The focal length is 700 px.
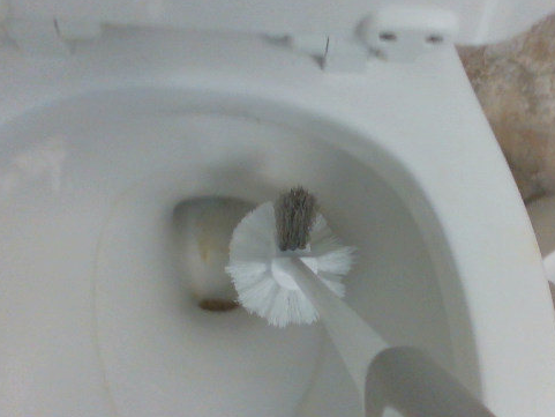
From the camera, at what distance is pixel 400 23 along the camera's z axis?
0.904 ft

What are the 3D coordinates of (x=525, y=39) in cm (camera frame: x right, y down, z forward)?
(26.7, -18.1, 74.9)

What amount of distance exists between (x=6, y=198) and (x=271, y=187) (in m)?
0.19

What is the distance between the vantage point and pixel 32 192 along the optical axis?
1.346 feet

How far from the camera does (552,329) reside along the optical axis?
32.9 centimetres

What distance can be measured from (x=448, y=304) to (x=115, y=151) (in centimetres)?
22.6

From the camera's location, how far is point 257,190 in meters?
0.53

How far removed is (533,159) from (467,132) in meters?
0.43

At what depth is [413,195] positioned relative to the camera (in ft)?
1.14

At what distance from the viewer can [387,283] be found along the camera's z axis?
418mm

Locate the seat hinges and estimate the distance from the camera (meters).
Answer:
(403, 28), 0.277 meters

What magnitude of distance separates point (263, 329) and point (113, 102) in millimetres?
242

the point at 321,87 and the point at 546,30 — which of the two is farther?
the point at 546,30

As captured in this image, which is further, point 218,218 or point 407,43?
point 218,218

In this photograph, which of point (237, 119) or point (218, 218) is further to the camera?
point (218, 218)

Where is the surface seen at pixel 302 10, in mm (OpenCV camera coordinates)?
(10, -79, 280)

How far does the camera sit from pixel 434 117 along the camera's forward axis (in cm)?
34.1

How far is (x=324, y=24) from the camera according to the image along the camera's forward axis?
0.956 ft
